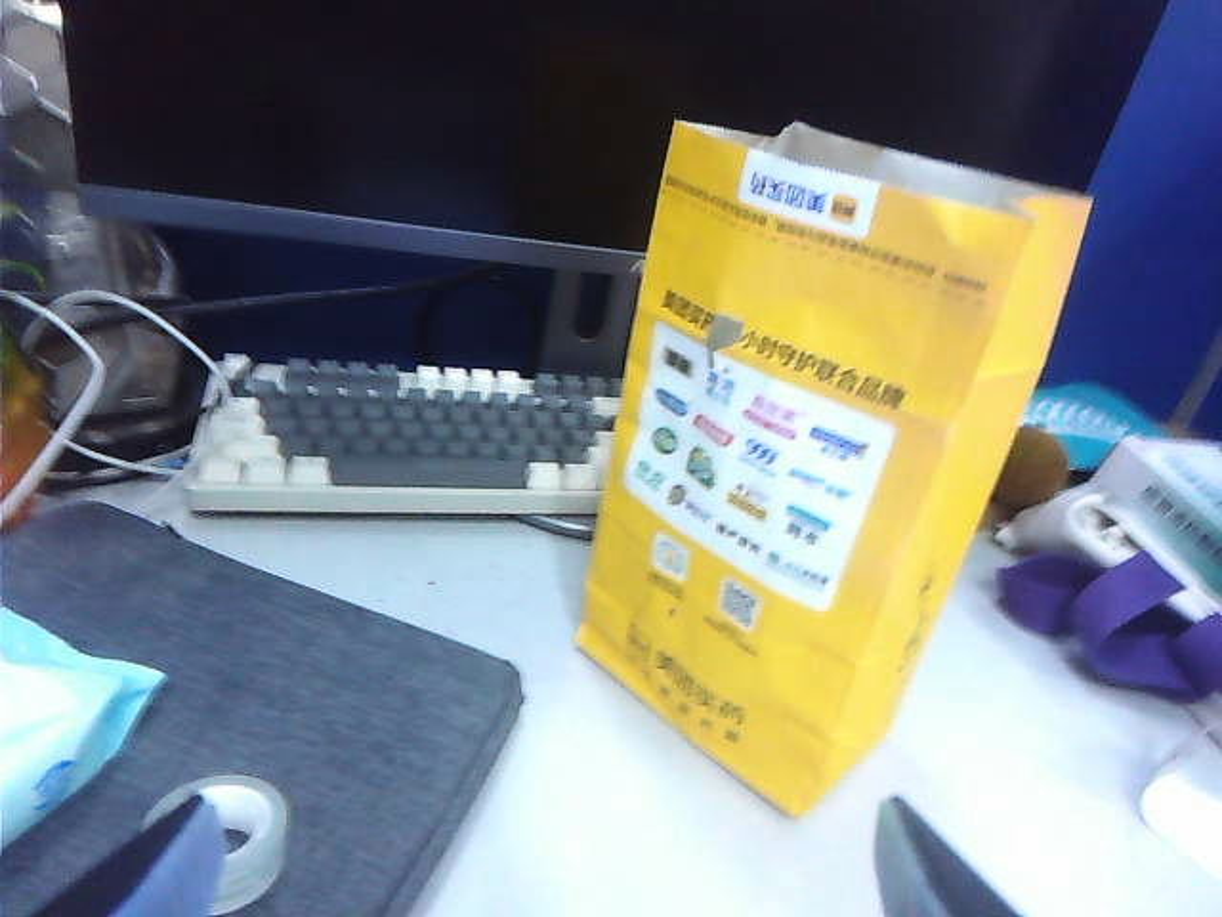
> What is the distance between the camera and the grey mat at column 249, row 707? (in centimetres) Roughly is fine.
37 cm.
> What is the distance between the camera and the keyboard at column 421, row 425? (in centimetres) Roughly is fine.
58 cm.
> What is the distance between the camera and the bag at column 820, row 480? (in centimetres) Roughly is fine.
33 cm.
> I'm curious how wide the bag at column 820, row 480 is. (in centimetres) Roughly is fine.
16 cm.
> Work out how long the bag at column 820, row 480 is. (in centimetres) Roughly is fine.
29 cm.
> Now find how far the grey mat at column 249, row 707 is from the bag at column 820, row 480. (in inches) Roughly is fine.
10 in.
